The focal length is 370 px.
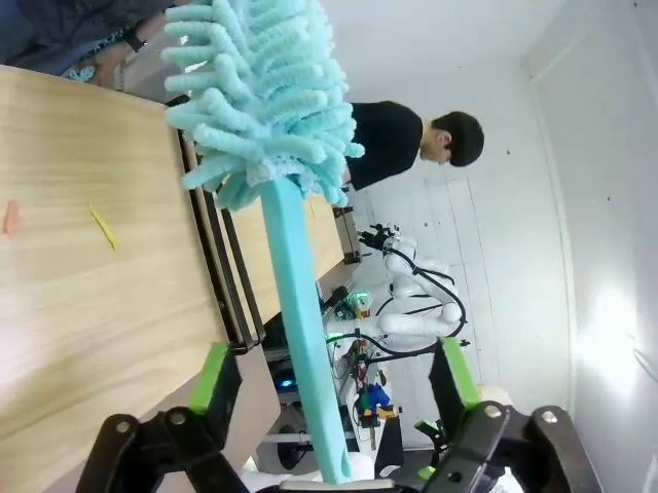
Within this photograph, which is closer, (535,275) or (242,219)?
(242,219)

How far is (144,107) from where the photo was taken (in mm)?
227

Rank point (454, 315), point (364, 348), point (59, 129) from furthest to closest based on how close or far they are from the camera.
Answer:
point (364, 348)
point (454, 315)
point (59, 129)

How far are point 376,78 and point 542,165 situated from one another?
1.703 m

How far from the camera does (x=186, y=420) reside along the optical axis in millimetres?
91

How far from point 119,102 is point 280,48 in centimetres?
14.7

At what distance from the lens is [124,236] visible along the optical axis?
195 mm

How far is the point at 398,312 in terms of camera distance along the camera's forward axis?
6.381 ft

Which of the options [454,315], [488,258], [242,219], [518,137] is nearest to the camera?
[242,219]

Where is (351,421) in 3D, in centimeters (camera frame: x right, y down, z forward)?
(12.3, 94.8, 193.8)

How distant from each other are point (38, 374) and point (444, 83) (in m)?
3.577

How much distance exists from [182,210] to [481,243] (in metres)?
3.410

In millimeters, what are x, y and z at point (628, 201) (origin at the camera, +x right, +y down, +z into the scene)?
(1847, -310, 1760)

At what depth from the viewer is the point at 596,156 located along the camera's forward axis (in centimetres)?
203.7

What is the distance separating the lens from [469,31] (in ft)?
7.013

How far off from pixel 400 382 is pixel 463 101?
272.3 cm

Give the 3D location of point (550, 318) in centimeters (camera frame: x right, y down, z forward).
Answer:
(217.4, 65.8, 318.4)

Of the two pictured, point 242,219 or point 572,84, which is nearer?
point 242,219

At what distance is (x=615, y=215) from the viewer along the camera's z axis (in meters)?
1.967

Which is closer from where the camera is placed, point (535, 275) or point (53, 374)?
point (53, 374)

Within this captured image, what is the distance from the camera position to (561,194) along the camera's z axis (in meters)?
2.851

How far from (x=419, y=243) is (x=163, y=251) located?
3385 mm

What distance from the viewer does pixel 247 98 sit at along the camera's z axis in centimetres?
12.5
